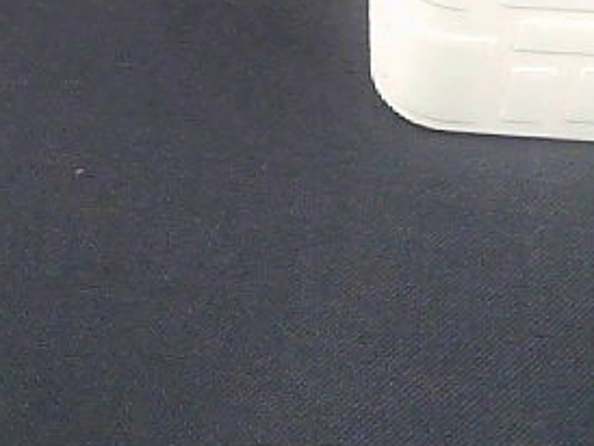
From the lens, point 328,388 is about 37.9 cm away.
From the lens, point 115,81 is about 44.7 cm away.
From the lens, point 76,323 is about 39.1 cm away.
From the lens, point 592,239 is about 41.0 cm away.
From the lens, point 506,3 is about 35.5 cm away.
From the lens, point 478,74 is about 39.3 cm away.
